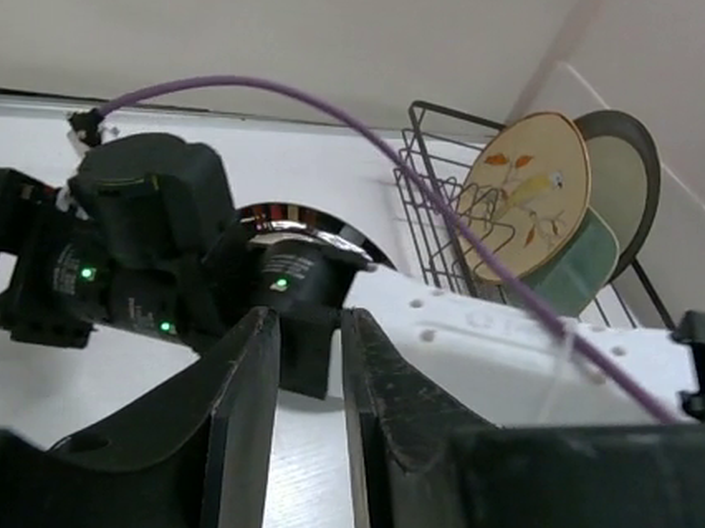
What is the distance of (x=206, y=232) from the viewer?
1.048ft

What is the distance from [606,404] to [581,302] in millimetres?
362

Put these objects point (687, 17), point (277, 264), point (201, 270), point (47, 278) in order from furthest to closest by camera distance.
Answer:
point (687, 17) → point (47, 278) → point (277, 264) → point (201, 270)

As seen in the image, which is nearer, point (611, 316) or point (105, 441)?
point (105, 441)

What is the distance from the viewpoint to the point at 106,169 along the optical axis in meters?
0.31

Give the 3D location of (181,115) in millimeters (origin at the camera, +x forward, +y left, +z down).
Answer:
(748, 201, -174)

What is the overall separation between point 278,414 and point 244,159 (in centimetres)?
32.1

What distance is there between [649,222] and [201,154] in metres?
0.51

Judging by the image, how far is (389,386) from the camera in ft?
0.31

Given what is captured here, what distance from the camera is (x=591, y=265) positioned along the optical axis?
0.65 m

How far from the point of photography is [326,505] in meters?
0.50

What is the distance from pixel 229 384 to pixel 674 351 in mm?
282

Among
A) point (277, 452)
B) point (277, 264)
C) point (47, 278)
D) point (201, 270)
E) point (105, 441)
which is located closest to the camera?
point (105, 441)

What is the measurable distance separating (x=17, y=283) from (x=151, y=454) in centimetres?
35.3

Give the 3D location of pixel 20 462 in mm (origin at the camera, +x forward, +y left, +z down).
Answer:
(38, 20, 12)

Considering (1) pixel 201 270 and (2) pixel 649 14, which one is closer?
(1) pixel 201 270

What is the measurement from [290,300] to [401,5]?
57.9 centimetres

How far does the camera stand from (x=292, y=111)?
2.760ft

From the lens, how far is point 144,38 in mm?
682

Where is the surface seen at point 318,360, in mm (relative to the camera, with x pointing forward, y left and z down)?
(328, 17, 48)

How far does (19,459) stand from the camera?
38 millimetres

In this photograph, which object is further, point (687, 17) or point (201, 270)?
point (687, 17)

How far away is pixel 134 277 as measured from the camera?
353 mm
